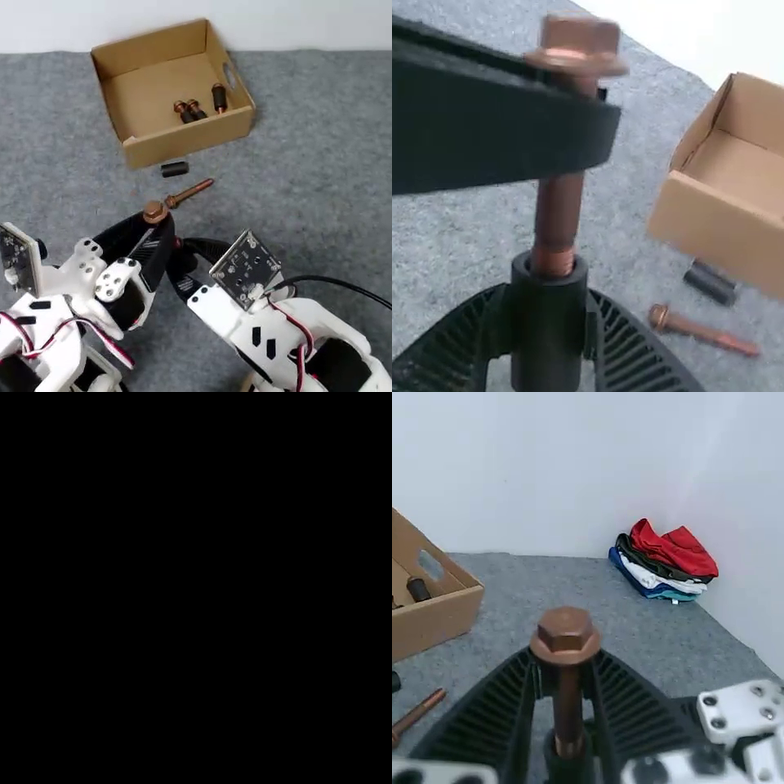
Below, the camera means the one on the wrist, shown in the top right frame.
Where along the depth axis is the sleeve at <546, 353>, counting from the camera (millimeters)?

The sleeve at <546, 353> lies at roughly 112 mm from the camera.

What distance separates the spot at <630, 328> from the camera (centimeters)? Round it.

The spot at <630, 328> sits 11 cm from the camera.

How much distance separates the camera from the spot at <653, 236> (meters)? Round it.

From where the picture was taken, the spot at <653, 236> is about 0.38 m away.

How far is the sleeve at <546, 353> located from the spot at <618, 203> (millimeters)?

The straight-line distance between the sleeve at <546, 353> and the spot at <618, 203> is 290 mm.

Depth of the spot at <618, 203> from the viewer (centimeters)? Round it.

In this image, the depth of the spot at <618, 203> is roughly 40 cm.

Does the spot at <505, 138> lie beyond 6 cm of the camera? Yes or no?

Yes

